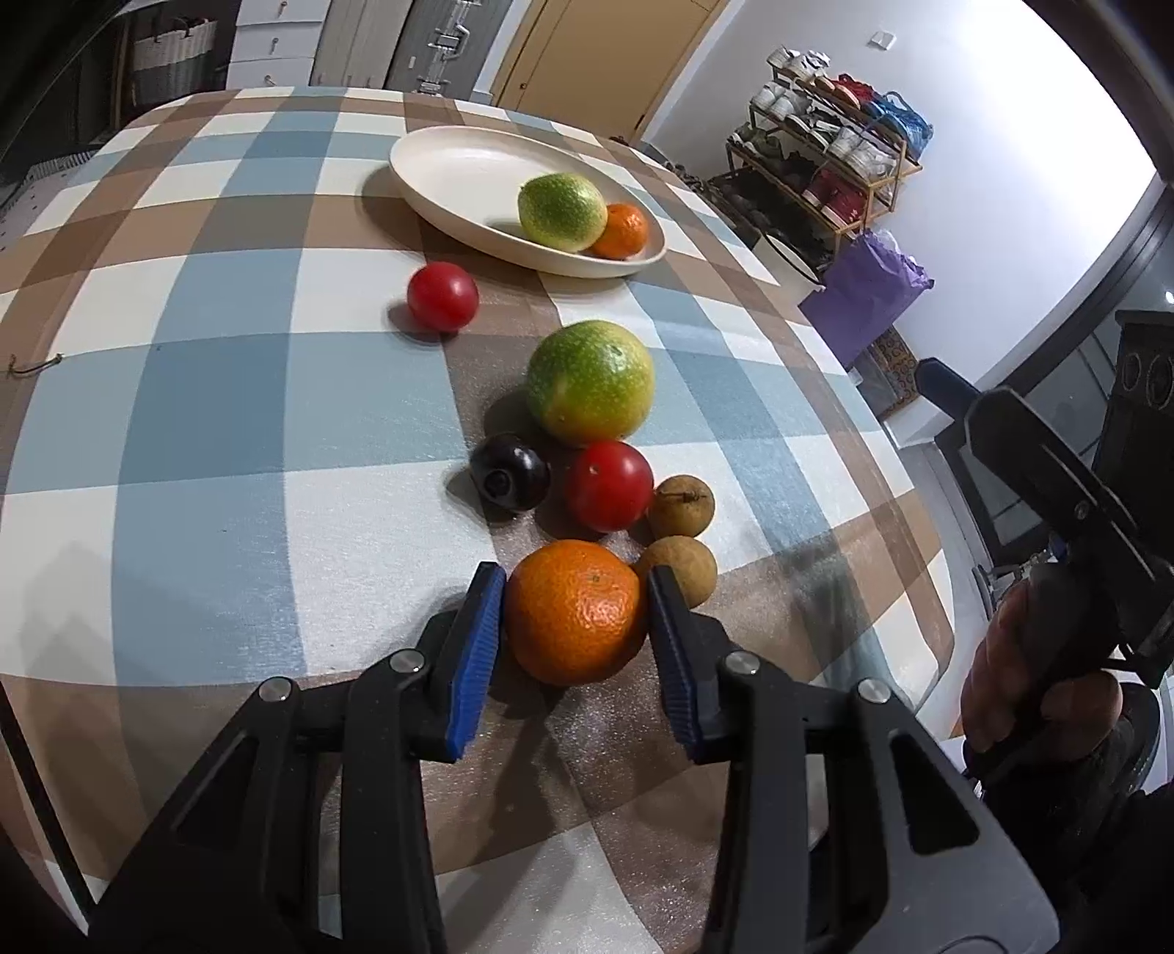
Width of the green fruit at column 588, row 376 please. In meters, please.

Roughly 0.046 meters.

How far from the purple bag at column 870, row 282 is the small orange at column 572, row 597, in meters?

Roughly 1.450 meters.

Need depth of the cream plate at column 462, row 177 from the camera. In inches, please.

Roughly 10.5 inches.

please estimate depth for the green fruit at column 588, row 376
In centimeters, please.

Roughly 14.6 centimeters.

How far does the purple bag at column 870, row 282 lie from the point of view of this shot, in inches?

Roughly 42.8 inches.

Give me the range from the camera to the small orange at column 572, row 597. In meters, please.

Roughly 0.107 meters.

